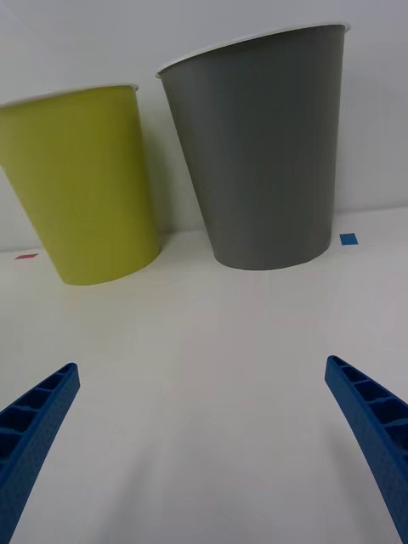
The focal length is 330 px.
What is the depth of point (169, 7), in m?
0.43
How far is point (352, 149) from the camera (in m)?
0.48
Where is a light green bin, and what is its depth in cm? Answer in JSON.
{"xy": [88, 187], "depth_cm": 39.5}
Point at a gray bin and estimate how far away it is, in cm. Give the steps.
Position in the image: (263, 161)
Edges: (249, 36), (311, 259)
Span in pixels = √((311 - 249)² + (259 - 36)²) = 231 px
True span ≈ 23.5 cm
Distance = focal length × true span / span in pixels = 330 × 23.5 / 231 = 33.6 cm
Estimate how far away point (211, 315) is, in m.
0.33
